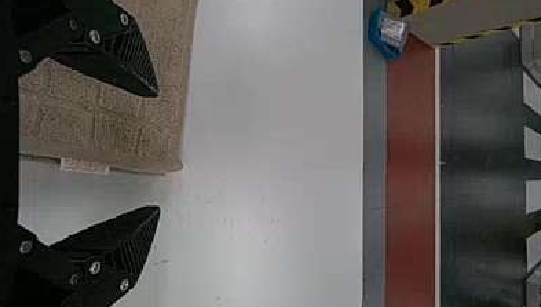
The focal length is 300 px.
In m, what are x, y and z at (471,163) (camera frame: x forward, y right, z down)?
(3.232, 2.179, 0.105)

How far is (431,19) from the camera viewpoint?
209.7cm

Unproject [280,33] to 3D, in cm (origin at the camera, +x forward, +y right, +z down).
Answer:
(31.1, 1.0, -12.5)

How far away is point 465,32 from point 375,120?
1105 millimetres

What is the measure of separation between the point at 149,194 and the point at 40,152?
7.3 cm

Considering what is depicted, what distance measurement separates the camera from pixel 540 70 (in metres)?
5.478

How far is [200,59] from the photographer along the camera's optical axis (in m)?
0.251

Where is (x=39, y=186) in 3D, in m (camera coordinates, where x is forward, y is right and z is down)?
(0.180, -0.141, 0.020)

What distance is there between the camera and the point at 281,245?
1.008ft

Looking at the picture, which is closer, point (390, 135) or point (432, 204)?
point (390, 135)

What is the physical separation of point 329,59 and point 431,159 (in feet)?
8.439

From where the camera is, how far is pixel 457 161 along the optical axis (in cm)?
296.0

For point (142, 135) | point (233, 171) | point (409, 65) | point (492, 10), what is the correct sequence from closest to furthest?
1. point (142, 135)
2. point (233, 171)
3. point (492, 10)
4. point (409, 65)

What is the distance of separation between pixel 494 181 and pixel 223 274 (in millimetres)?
4566

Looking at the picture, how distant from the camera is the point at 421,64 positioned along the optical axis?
2.485 metres

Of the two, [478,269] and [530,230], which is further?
[530,230]

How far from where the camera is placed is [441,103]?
271.7 cm

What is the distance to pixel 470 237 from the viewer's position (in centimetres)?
313.3

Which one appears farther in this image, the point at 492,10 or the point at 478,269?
the point at 478,269

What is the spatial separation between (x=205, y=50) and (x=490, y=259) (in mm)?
4491

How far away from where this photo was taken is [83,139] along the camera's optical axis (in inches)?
7.56

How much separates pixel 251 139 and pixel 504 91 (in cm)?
526.9

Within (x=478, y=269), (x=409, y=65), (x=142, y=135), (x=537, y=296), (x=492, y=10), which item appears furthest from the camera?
(x=537, y=296)
